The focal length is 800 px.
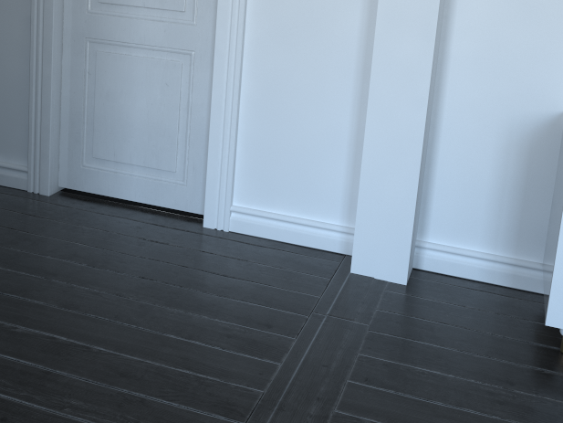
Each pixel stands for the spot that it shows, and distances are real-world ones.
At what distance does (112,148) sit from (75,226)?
17.2 inches

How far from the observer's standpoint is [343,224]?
3.47 meters

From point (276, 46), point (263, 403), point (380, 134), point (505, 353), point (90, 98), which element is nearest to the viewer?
point (263, 403)

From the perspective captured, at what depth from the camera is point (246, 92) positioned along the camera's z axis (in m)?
3.41

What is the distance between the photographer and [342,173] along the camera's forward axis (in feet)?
11.2

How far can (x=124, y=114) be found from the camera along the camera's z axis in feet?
12.1

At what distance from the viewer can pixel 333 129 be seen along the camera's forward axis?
11.0ft

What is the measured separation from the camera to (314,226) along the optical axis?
11.4 feet

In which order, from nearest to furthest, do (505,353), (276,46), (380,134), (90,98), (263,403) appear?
(263,403) → (505,353) → (380,134) → (276,46) → (90,98)

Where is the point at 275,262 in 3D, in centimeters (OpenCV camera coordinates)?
(-3, 20, 335)

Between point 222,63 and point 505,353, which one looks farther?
point 222,63

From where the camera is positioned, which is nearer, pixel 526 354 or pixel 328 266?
pixel 526 354

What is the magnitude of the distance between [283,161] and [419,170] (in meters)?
0.63

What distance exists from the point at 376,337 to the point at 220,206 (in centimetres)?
104

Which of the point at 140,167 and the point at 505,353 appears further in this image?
the point at 140,167

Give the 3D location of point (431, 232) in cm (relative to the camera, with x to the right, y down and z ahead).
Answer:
(61, 8, 337)

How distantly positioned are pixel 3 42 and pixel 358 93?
172cm

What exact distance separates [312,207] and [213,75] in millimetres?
709

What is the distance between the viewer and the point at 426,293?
3.20 m

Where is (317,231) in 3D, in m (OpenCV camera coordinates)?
(0.15, 0.08, 3.50)

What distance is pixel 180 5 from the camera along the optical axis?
3.43 metres

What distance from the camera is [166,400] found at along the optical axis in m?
2.37

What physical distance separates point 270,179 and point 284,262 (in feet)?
1.24
